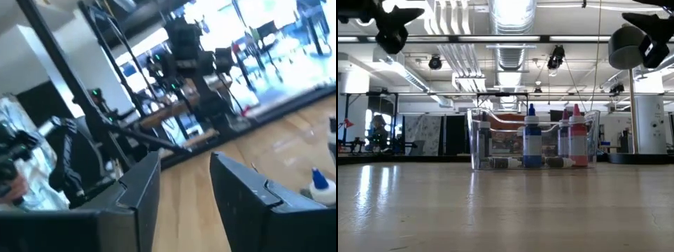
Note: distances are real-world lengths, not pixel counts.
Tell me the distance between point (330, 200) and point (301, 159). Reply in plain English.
About 25.0 cm, straight-line.
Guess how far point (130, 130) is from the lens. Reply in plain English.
Estimated at 77.4 cm.
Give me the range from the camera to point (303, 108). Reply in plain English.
68.0 cm, roughly.
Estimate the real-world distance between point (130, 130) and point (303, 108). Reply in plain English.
Roughly 54.4 cm.
